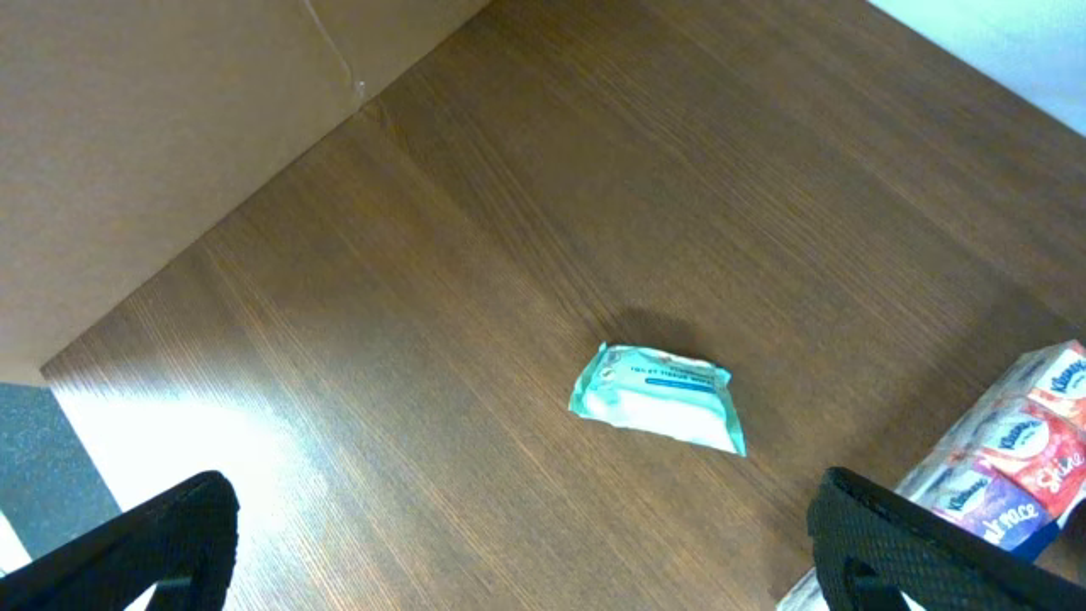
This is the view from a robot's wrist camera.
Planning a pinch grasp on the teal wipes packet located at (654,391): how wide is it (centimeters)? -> Close to 5.9 centimeters.
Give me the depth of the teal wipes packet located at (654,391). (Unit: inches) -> Somewhere near 15.3 inches.
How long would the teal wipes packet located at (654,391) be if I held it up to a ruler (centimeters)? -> My estimate is 11.2 centimeters.
